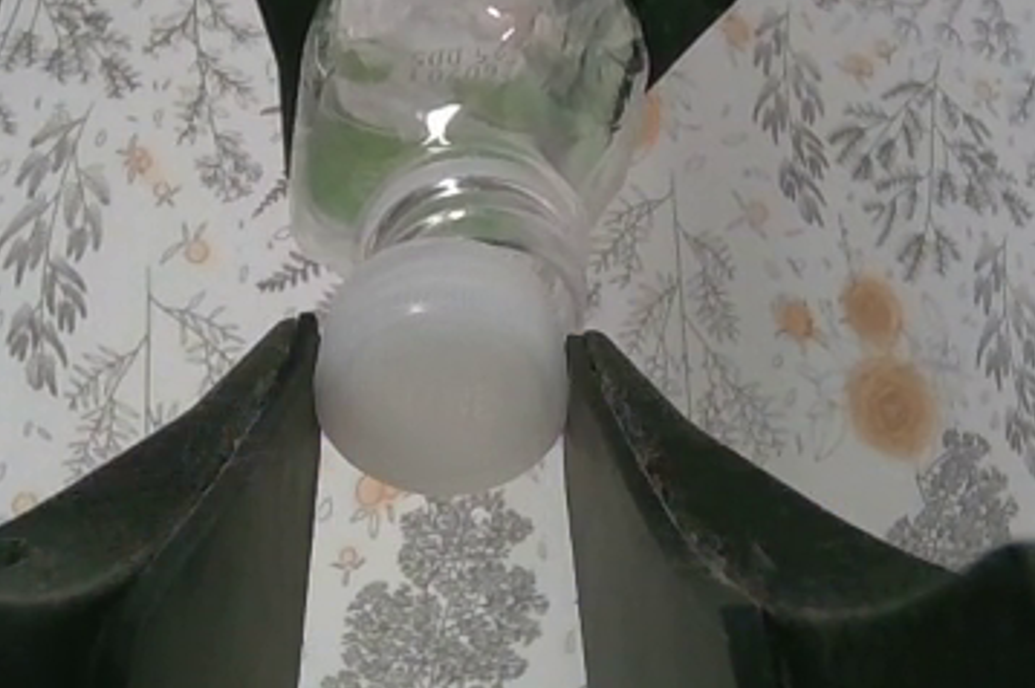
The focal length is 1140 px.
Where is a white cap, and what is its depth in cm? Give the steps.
Pixel: (440, 365)
Opposite edges: (442, 241), (442, 495)
Apparent size = 495 − 241 = 254 px
Real size ≈ 3.4 cm
Depth = focal length × real size ÷ apparent size = 1140 × 3.4 ÷ 254 = 15.3 cm
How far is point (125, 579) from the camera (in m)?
0.068
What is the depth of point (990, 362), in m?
0.495
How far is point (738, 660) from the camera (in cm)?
5.8
